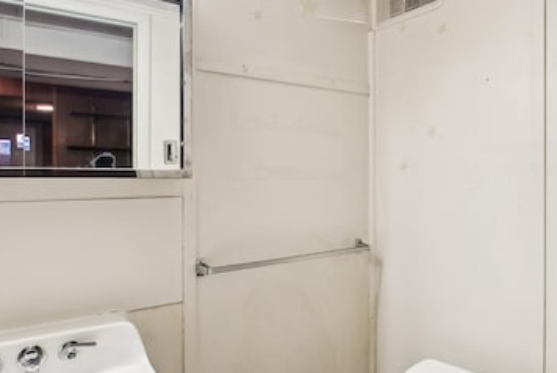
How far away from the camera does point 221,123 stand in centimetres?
162

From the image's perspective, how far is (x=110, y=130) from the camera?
4.60 ft

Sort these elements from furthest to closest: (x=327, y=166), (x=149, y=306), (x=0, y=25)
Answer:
(x=327, y=166)
(x=149, y=306)
(x=0, y=25)

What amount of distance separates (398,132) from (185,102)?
0.80 m

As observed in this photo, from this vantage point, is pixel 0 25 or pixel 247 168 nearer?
pixel 0 25

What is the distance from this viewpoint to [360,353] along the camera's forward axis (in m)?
1.90

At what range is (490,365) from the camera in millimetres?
1423

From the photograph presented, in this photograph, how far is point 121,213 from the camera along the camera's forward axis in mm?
1483

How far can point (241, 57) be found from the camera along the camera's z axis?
5.42 feet

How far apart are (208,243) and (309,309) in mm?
478

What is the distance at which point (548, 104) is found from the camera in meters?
1.25

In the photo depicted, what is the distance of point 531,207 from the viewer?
130 centimetres

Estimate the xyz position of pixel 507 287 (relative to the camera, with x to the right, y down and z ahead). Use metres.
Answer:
(0.72, 0.32, 1.37)

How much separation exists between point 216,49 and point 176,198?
50cm

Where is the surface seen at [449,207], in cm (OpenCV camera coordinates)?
(60, 7, 157)

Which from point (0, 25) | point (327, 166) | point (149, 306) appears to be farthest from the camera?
point (327, 166)

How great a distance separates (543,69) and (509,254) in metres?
0.56

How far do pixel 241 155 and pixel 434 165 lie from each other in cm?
68

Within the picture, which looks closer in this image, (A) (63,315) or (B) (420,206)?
(A) (63,315)

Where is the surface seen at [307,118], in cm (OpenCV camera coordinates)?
(12, -25, 177)

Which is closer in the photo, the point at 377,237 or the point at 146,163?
the point at 146,163

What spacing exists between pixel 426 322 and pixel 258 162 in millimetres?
845

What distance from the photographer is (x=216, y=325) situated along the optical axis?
5.32 ft
